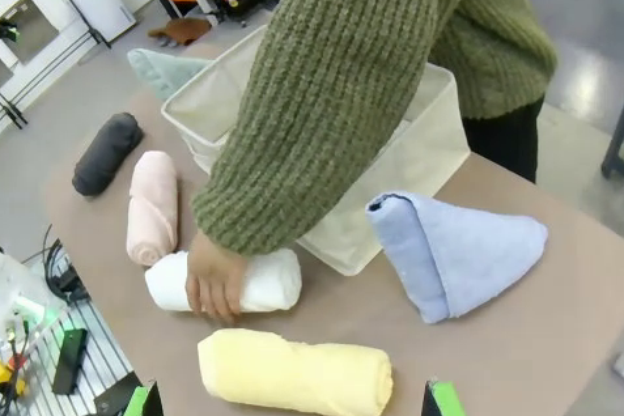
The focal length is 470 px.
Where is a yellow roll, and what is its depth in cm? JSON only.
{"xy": [247, 366], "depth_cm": 54.1}
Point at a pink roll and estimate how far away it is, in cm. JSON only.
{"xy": [155, 202], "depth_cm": 77.6}
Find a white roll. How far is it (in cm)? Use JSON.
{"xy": [274, 275], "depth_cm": 59.5}
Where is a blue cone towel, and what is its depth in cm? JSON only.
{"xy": [454, 255], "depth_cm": 48.2}
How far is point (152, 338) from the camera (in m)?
0.71
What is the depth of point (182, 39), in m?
3.10
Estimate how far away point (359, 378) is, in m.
0.48
